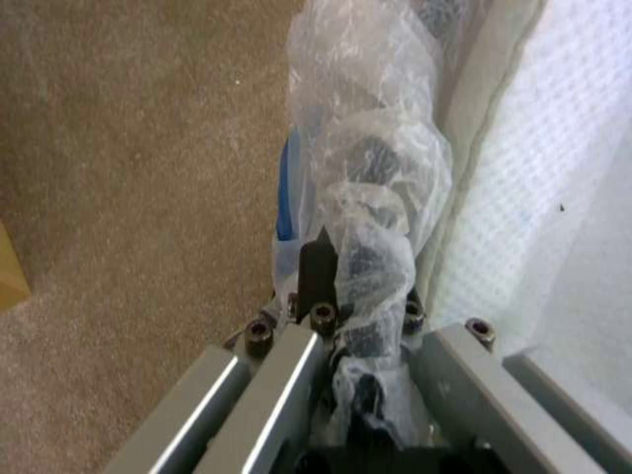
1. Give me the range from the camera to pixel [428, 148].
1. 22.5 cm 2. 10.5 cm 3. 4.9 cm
2.
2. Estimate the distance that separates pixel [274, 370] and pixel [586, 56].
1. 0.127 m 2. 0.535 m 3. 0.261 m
1.
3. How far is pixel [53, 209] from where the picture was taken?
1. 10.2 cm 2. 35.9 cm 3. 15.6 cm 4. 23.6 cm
2.
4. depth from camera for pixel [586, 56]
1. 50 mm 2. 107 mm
2.
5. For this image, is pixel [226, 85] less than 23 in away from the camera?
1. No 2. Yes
2.
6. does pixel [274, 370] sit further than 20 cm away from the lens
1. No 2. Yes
1.
